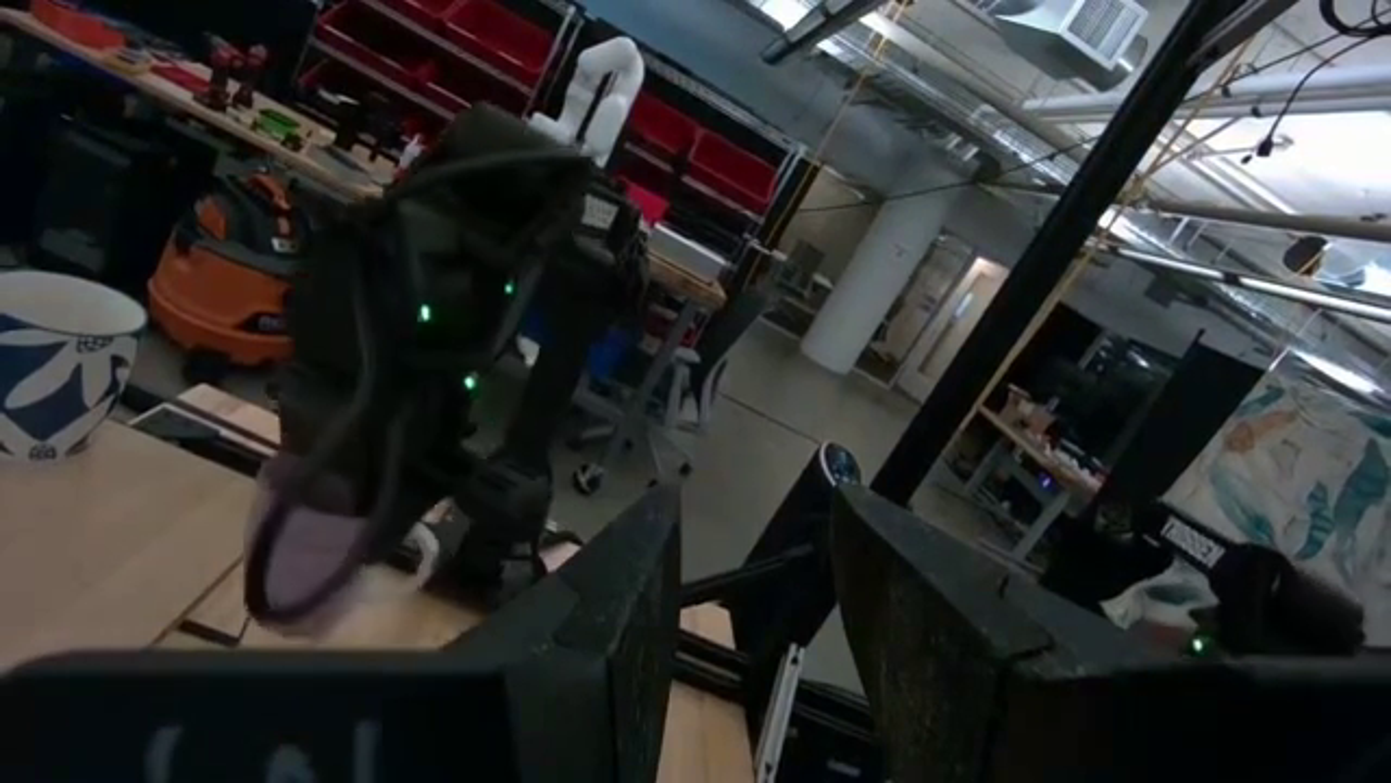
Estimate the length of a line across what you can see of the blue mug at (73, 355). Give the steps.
Real span ≈ 12.1 cm
Opposite edges: (73, 277), (73, 453)
Apparent span = 453 − 277 = 176 px
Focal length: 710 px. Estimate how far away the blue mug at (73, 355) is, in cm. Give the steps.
Distance = focal length × real span / apparent span = 710 × 12.1 / 176 = 48.8 cm
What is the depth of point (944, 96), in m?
4.952
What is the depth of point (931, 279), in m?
5.483
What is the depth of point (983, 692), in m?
0.062
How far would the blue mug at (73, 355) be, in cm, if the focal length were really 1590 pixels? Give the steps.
Distance = focal length × real span / apparent span = 1590 × 12.1 / 176 = 109.3 cm
